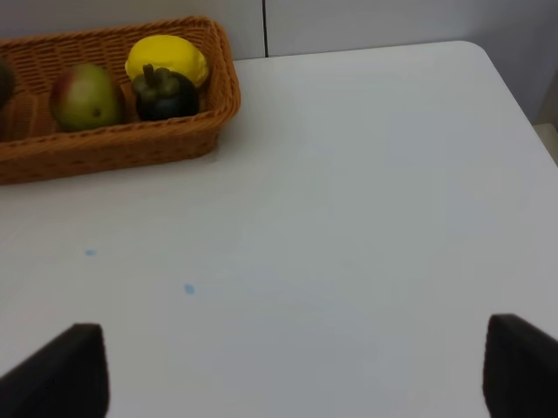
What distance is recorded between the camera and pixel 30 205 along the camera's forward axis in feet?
1.661

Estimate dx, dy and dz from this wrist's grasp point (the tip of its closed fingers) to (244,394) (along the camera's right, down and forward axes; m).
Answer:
(-0.029, 0.099, 0.258)

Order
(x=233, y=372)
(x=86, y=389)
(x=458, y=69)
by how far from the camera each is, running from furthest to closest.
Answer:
(x=458, y=69), (x=233, y=372), (x=86, y=389)

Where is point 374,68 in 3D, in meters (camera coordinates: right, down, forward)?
(0.115, -0.174, 0.636)

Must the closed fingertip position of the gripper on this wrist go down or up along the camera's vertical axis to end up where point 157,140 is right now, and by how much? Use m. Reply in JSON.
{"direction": "up", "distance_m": 0.098}

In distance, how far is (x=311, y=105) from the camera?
1.946 feet

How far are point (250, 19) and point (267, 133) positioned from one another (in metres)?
0.165

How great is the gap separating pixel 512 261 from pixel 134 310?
1.035 ft

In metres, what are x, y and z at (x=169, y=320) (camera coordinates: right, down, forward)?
(-0.087, 0.086, 0.419)

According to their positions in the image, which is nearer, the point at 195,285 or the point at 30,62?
the point at 195,285

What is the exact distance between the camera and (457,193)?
498 mm

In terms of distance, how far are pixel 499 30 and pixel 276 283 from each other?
464 mm

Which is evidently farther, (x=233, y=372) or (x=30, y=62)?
(x=30, y=62)

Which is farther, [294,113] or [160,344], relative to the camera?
[294,113]

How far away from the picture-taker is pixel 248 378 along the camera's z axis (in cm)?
38.5

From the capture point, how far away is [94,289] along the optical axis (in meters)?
0.441

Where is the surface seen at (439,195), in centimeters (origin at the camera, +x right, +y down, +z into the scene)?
(15.2, -1.6, 49.8)

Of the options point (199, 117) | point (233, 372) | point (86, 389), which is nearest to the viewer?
point (86, 389)

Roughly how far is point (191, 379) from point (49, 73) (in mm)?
418

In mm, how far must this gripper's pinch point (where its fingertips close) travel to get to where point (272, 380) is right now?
279

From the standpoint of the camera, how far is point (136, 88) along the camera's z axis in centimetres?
53.3

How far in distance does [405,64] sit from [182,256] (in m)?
0.369

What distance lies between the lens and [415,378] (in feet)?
1.251

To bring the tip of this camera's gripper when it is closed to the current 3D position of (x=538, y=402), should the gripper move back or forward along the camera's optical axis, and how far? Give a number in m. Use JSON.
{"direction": "back", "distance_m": 0.023}

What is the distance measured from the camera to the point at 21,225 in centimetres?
48.9

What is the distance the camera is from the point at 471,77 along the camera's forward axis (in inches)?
24.25

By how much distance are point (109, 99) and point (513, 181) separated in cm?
40.4
